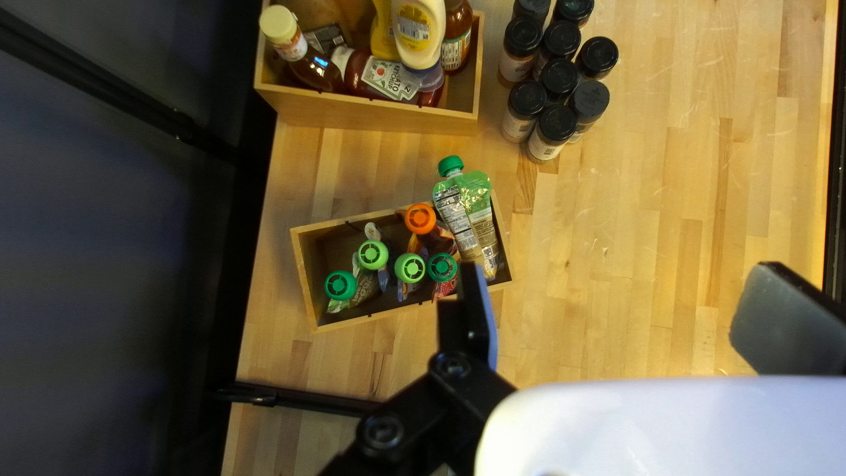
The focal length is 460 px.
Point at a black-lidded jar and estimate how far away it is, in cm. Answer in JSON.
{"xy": [527, 96], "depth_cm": 54.7}
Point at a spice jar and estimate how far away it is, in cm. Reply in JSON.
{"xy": [524, 32], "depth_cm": 55.5}
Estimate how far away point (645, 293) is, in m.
0.62
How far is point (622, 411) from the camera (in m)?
0.07
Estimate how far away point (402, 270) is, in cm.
57.5
